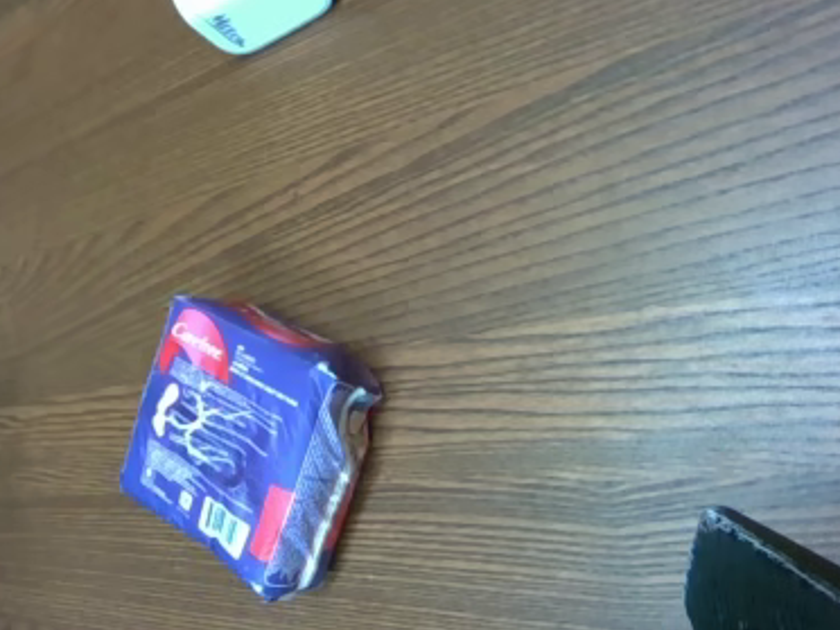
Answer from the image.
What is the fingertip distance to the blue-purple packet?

0.273 metres

